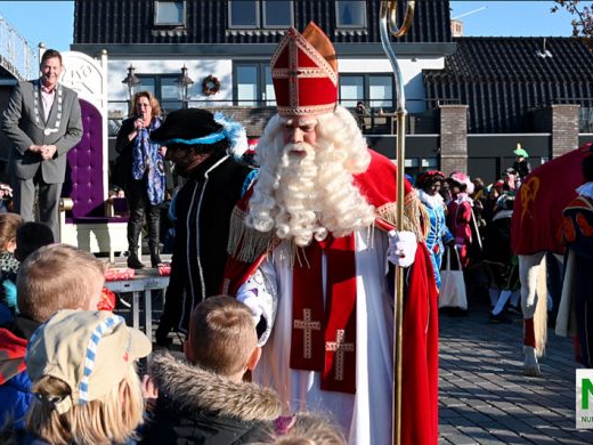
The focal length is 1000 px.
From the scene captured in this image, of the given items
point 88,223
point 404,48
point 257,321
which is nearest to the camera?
point 257,321

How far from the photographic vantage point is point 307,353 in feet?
13.7

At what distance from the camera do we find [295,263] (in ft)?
13.9

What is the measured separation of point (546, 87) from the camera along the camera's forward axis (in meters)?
34.2

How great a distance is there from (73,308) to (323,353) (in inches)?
43.6

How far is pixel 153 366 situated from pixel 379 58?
3150 cm

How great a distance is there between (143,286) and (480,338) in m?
4.36

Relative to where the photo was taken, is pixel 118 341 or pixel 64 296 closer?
pixel 118 341

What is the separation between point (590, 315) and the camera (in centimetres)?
675

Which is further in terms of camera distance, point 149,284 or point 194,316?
point 149,284

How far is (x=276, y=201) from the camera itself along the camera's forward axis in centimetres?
420

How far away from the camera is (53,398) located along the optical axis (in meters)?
2.70

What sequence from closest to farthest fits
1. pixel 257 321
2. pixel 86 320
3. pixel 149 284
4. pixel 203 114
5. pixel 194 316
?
1. pixel 86 320
2. pixel 194 316
3. pixel 257 321
4. pixel 203 114
5. pixel 149 284

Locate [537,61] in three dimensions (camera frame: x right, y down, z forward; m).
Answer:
(8.64, -5.78, 36.21)

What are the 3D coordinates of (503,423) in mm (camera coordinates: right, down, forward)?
(1428, 1389, 6968)

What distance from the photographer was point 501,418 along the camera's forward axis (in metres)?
7.15

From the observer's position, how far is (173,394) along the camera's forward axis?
3.02m

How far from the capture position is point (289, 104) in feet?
14.0

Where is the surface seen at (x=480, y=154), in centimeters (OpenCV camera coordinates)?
(574, -211, 3145)

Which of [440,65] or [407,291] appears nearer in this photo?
[407,291]

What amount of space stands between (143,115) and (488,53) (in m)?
29.8

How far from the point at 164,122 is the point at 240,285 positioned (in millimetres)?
1325

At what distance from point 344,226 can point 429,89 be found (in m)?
29.8
